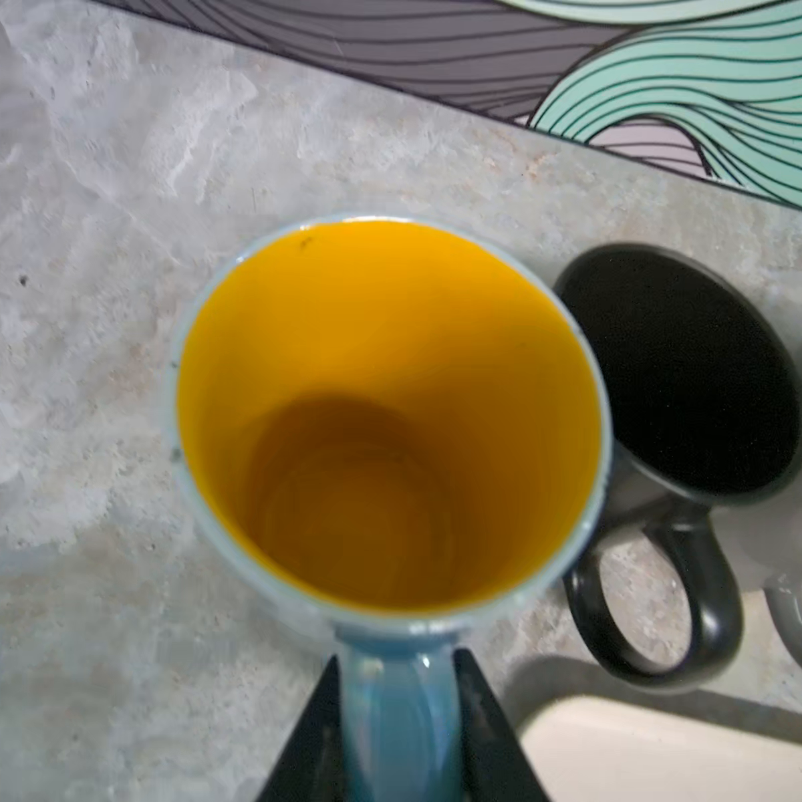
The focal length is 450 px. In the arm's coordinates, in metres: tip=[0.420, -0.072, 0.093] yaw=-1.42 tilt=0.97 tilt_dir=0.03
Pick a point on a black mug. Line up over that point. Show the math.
Black mug: pixel (694, 360)
Spot straight below the gripper: (399, 664)
Gap right in the picture ≈ 0.109 m
Gap up in the picture ≈ 0.089 m
Picture right, in the arm's axes = (cos(yaw), sin(yaw)) = (cos(-1.42), sin(-1.42)) = (0.150, -0.989)
Picture up, in the arm's axes = (-sin(yaw), cos(yaw)) = (0.989, 0.150)
Move = gap right × picture right + gap up × picture up = 0.109 × (0.150, -0.989) + 0.089 × (0.989, 0.150) = (0.104, -0.094) m
Target = tip + move = (0.420, -0.072) + (0.104, -0.094) = (0.524, -0.166) m
Length of the move = √(0.104² + (-0.094)²) = 0.140 m
Lined up to begin with (within 0.02 m)? 0.140 ≥ 0.02, so no
